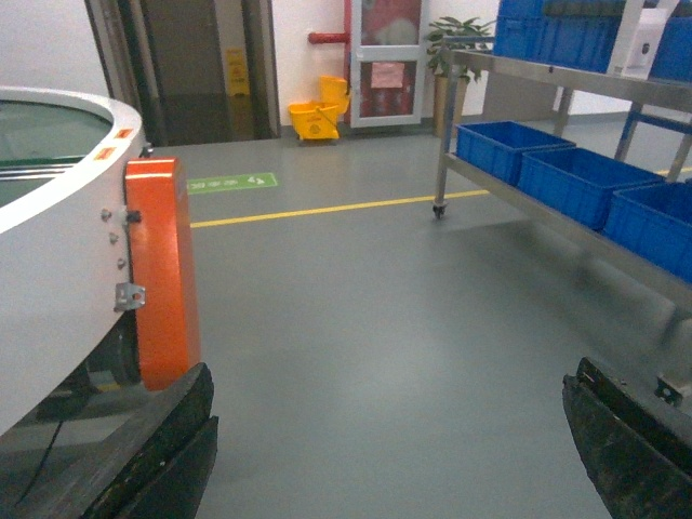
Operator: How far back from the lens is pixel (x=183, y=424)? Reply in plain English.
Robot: Around 3 in.
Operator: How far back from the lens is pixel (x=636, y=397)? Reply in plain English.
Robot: Around 3 in.
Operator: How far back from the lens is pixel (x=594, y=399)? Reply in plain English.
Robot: Around 4 in.
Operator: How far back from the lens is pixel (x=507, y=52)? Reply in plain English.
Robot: Around 80 in.
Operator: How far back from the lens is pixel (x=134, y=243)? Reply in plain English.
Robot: Around 31 in.
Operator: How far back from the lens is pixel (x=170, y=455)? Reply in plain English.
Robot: Around 3 in.
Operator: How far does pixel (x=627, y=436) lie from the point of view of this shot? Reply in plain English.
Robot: Approximately 3 in.
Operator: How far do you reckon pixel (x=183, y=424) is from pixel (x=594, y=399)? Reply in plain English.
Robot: Best guess: 3 in.
